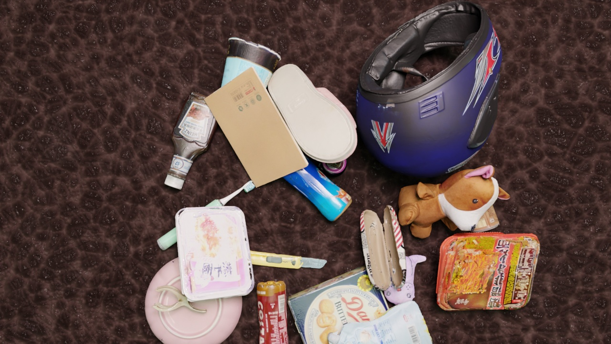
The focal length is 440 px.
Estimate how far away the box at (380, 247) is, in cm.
85.6
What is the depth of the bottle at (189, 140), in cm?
89.1
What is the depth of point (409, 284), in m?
0.859
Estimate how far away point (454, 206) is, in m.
0.765
